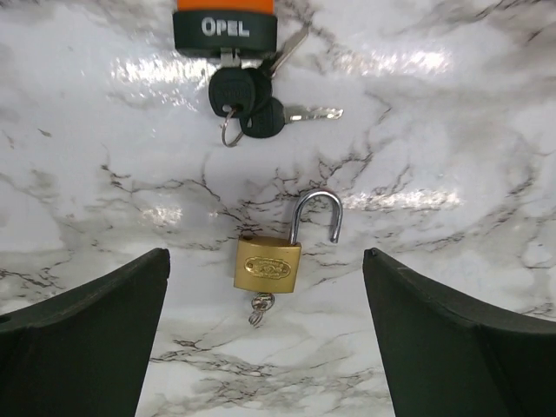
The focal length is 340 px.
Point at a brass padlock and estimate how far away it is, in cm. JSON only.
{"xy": [267, 261], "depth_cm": 19.6}
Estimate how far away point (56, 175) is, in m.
0.184
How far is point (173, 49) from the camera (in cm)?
16.8
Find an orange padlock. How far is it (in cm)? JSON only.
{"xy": [211, 28], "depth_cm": 14.6}
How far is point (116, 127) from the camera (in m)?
0.178
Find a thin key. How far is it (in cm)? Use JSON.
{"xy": [269, 67], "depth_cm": 17.1}
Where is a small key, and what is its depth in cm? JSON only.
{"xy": [232, 90], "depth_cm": 16.1}
